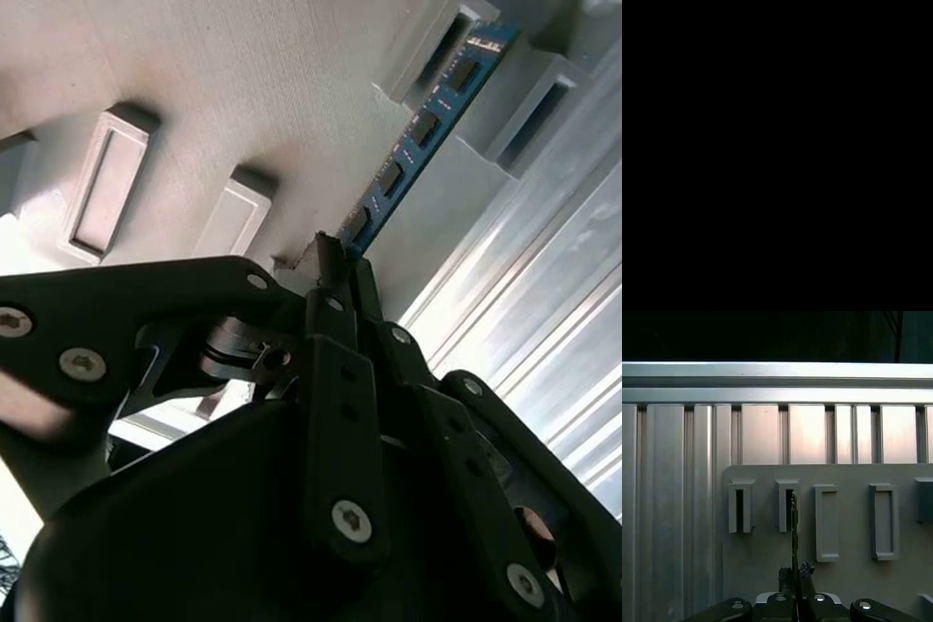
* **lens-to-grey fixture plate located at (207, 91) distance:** 17.5cm.
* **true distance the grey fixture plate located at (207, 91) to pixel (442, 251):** 10.6cm.
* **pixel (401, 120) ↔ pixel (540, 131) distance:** 4.6cm.
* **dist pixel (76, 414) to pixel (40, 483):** 1.0cm.
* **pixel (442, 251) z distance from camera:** 20.5cm.
